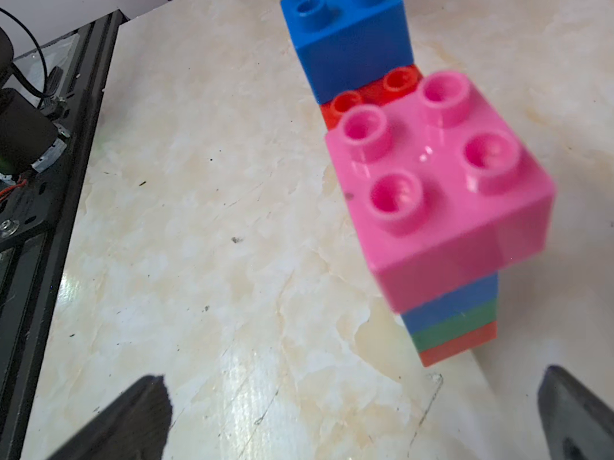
Where does the pink brick at (440,190) sit laterally compared with the fingertips, in cm? -> Should be 1.4 cm right.
Ignoring left-right and up-down, how far ahead of the fingers along the gripper's axis is the blue brick at (346,21), in cm? -> 4.6 cm or so.
left/right distance from the fingertips to the blue brick at (346,21)
In cm, please. -> Should be 0.3 cm left.
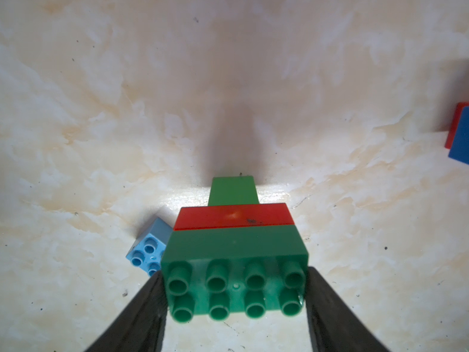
Ignoring left-right and up-down, how far ahead of the fingers along the gripper's axis is the partly built carrot at (233,215), in cm? -> 2.0 cm or so.
